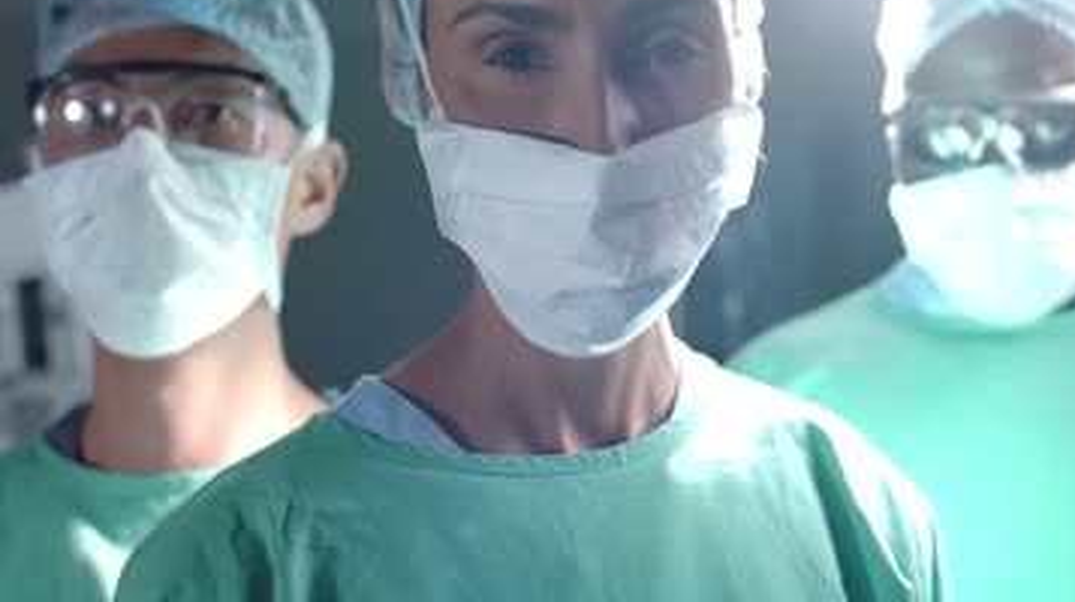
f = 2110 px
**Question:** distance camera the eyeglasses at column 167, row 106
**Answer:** Somewhere near 124.1 centimeters.

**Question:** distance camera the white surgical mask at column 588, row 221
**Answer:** Somewhere near 96.6 centimeters.

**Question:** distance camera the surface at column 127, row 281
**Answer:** Somewhere near 123.4 centimeters.

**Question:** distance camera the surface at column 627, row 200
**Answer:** Somewhere near 96.9 centimeters.

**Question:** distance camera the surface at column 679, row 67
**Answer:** Somewhere near 99.5 centimeters.

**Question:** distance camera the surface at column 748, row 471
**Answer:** Somewhere near 104.2 centimeters.

